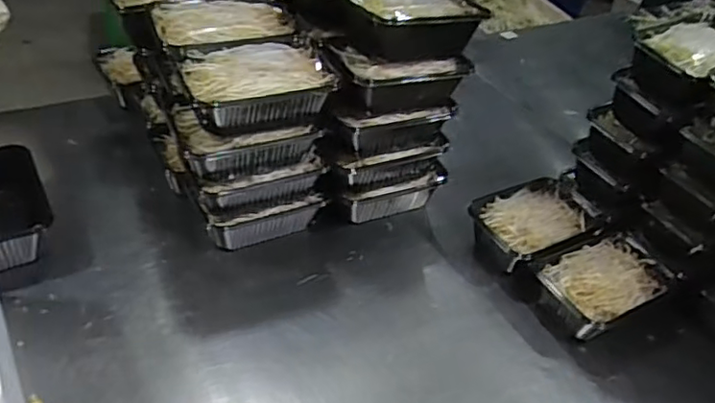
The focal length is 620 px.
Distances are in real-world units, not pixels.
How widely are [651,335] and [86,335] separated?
0.72 m

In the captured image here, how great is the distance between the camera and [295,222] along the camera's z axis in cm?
88.0

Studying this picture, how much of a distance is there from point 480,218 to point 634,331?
0.26 metres

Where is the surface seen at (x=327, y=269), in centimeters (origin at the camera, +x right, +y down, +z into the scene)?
(-4.1, 9.2, 84.7)

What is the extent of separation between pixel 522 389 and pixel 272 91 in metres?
0.46

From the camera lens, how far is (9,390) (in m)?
0.65

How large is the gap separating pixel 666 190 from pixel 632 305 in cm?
16.6

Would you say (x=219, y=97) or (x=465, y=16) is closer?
(x=219, y=97)

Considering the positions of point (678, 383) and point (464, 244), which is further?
point (464, 244)

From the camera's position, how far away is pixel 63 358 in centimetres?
69.5

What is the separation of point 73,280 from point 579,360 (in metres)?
0.65

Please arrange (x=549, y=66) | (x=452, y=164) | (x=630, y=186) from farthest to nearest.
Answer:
(x=549, y=66)
(x=452, y=164)
(x=630, y=186)

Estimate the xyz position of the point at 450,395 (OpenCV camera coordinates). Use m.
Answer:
(0.107, 0.224, 0.715)

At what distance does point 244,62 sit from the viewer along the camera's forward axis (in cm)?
71.3

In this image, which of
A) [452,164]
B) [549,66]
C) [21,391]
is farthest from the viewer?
[549,66]

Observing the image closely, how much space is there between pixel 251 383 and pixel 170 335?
4.52 inches

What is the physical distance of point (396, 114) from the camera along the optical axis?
81.0cm

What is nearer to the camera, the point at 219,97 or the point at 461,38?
the point at 219,97

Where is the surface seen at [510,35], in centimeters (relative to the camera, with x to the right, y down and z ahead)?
(36.9, -40.1, 148.0)

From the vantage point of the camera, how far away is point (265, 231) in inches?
33.79

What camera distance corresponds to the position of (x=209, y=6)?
2.689 feet

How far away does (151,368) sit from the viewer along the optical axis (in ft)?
2.28

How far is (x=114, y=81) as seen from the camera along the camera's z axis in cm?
101.7
